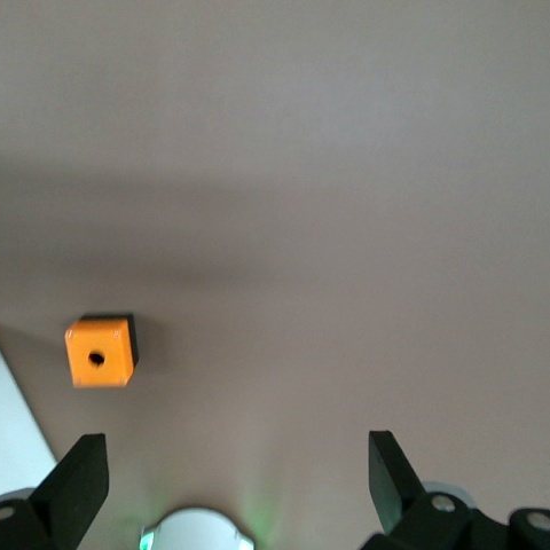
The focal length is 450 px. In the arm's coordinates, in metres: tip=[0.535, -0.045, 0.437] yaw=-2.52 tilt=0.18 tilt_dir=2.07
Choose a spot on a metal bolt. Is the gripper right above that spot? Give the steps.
Metal bolt: pixel (537, 520)
Spot straight below the gripper: (262, 225)
Error right in the image ≈ 0.070 m
Error up in the image ≈ 0.026 m, after correcting for the viewing angle (in raw pixels, the point is below the landing spot)
Image right, in the arm's axes = (cos(yaw), sin(yaw)) = (cos(-2.52), sin(-2.52)) = (-0.813, -0.582)
Image up, in the arm's axes = (-sin(yaw), cos(yaw)) = (0.582, -0.813)
Move = error right × image right + error up × image up = 0.070 × (-0.813, -0.582) + 0.026 × (0.582, -0.813) = (-0.042, -0.062) m
New position = tip + move = (0.535, -0.045) + (-0.042, -0.062) = (0.493, -0.107) m
Length of the move = √((-0.042)² + (-0.062)²) = 0.075 m
Lined up (within 0.02 m)? 0.075 ≥ 0.02, so no
